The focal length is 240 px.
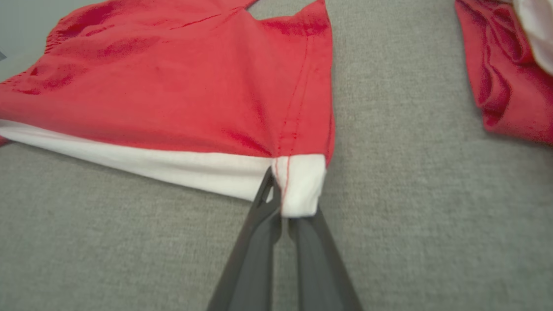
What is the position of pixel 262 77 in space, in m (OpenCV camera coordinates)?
(-0.009, -0.046, 0.140)

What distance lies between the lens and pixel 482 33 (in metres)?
0.132

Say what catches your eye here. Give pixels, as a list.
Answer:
- red stitching [300,94]

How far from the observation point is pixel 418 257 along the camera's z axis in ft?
0.295

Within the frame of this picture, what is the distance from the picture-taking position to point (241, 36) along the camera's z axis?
0.170 m

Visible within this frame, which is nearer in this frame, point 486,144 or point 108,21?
point 486,144

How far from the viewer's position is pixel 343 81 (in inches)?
5.59

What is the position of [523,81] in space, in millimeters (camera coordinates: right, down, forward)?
(111, -33, 104)

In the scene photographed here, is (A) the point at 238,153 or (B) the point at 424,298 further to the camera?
(A) the point at 238,153

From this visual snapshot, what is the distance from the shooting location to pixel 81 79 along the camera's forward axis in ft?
0.657

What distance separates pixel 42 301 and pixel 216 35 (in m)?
0.201

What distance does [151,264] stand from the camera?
11.4 cm

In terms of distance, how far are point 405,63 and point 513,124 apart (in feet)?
0.209

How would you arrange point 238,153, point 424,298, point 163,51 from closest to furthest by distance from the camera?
point 424,298 < point 238,153 < point 163,51

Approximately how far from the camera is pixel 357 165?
11.3 centimetres

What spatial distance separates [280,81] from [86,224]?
137 mm

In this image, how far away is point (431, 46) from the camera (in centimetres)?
14.2

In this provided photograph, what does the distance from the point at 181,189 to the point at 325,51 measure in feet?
0.400
